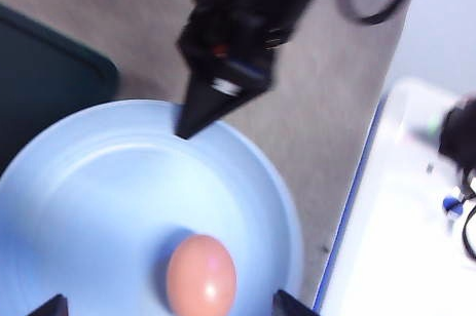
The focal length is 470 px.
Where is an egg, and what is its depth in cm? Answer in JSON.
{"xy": [202, 282], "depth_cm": 27.9}
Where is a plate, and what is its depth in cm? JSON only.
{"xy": [89, 210], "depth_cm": 33.6}
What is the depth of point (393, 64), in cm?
47.0
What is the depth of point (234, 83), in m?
0.282
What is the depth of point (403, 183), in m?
0.422
